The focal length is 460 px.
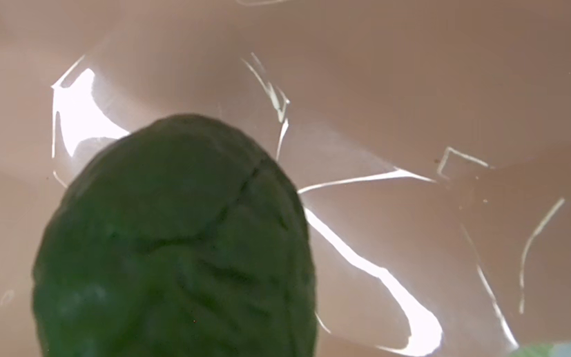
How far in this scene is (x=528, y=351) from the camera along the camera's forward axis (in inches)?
10.56

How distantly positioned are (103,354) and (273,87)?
0.096m

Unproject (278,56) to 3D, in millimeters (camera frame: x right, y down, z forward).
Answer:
(-3, -35, 141)

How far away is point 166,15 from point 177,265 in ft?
0.261

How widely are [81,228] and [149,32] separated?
0.073m

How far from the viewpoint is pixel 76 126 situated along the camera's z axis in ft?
0.450

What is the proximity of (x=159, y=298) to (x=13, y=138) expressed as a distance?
97 mm

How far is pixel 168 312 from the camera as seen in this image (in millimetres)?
70

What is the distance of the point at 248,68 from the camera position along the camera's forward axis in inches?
5.54

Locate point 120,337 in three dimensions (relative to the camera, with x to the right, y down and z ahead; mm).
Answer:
(-25, 22, 68)

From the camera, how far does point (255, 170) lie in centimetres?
8.4

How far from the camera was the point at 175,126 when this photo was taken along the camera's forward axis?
83 mm

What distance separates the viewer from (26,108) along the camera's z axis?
0.129m

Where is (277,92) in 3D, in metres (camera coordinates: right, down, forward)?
(-0.004, -0.026, 0.147)

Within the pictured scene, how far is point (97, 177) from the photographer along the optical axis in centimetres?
7.5

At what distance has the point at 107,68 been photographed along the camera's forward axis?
0.425 feet

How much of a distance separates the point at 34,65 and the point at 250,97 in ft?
0.219
